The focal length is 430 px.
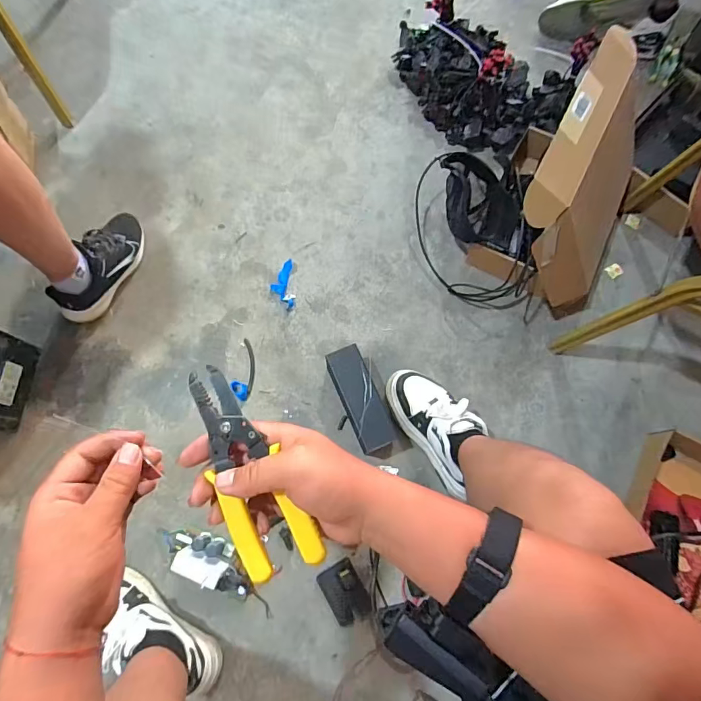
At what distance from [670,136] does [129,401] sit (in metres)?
1.426

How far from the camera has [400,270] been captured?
3.294ft

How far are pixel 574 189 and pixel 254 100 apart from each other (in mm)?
841

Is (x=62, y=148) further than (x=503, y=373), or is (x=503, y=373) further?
(x=62, y=148)

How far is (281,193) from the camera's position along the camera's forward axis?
1.054 m

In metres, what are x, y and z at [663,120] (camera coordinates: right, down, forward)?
(0.841, -0.618, 1.166)

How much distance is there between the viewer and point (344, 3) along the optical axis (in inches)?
49.38

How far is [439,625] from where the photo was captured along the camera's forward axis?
0.962ft

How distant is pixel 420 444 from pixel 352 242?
0.490 metres

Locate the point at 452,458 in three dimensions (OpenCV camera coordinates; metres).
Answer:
(0.181, 0.192, 0.769)

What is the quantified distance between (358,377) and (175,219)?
0.591 meters

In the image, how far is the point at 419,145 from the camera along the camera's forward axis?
1.117 meters

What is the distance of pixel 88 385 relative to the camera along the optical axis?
90.7cm

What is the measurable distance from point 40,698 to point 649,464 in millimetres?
972

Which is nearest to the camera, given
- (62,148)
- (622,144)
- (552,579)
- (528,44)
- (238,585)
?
(552,579)

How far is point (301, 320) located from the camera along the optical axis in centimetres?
96.2

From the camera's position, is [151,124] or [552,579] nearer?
[552,579]

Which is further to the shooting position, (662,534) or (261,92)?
(261,92)

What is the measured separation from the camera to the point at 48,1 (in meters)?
1.203

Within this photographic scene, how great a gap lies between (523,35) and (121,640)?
1673mm

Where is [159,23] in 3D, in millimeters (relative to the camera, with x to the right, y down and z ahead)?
(-525, -898, 1191)

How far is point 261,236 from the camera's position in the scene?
1.023 meters

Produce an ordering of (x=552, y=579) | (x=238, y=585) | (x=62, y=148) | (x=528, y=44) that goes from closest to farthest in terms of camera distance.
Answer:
(x=552, y=579) < (x=238, y=585) < (x=62, y=148) < (x=528, y=44)
